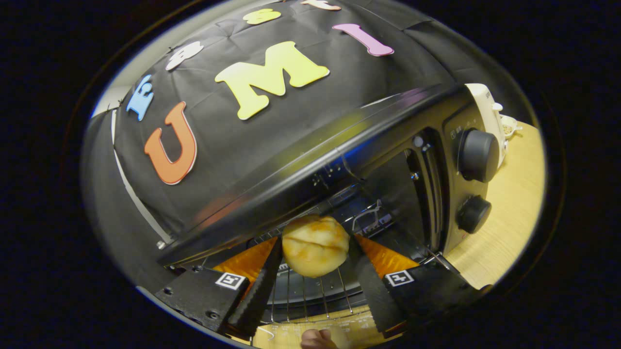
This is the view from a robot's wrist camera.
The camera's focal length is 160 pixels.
Input: Camera distance of the rack at x=310, y=295? Measure in m.
Output: The depth is 0.151 m.
Input: I'm wondering how far the bun at x=315, y=245 is from pixel x=344, y=106. Measure in m.
Output: Around 0.438 m, point to point.
Input: How far is pixel x=327, y=256 from me, looking through this camera? Measure in m.
Output: I'd say 0.114 m.
Input: Estimate how far pixel x=396, y=223 lies from the rack at x=310, y=295 in the physical scene. Measure in m.
Output: Around 0.156 m, point to point.
Input: Find out if the bun at x=315, y=245 is farther than 0.2 m from the camera
Return a boolean.
Output: false
Input: In this image, which is closer: pixel x=204, y=99 or pixel x=396, y=223?
Output: pixel x=396, y=223
